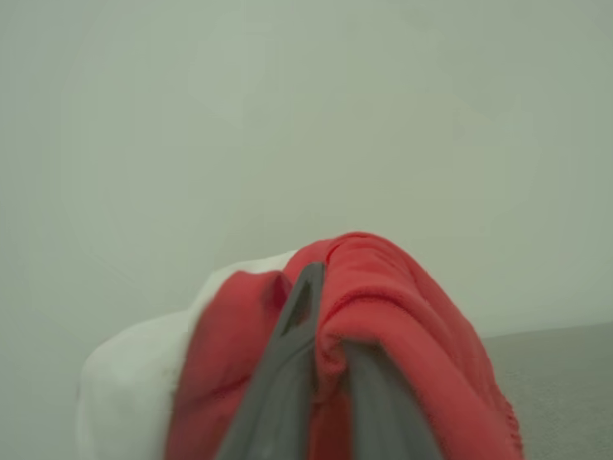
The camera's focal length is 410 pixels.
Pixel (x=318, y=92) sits 0.511 meters from the camera.
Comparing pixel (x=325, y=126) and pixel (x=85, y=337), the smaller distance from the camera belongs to pixel (x=325, y=126).
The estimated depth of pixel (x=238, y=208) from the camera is 0.554 meters.
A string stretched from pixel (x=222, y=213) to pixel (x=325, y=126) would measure 0.177 meters.
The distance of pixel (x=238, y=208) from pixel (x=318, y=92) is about 0.181 meters.
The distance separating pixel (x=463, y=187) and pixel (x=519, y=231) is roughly 0.102 meters.
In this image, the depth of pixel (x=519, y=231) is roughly 0.530 meters.
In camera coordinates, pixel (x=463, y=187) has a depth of 0.523 meters.
